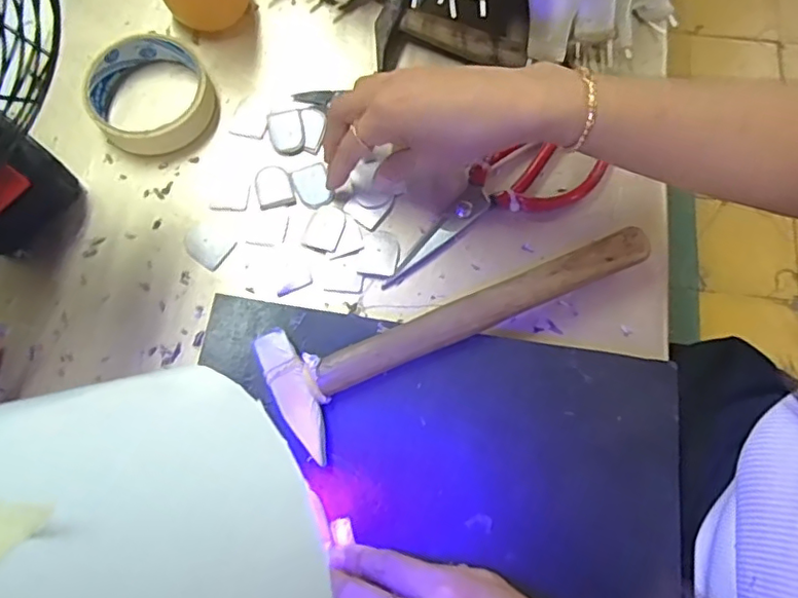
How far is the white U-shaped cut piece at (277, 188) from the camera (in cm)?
43.2
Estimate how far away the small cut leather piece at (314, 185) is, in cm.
43.1
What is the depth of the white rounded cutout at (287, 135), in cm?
44.2
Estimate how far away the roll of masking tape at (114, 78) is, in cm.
44.2
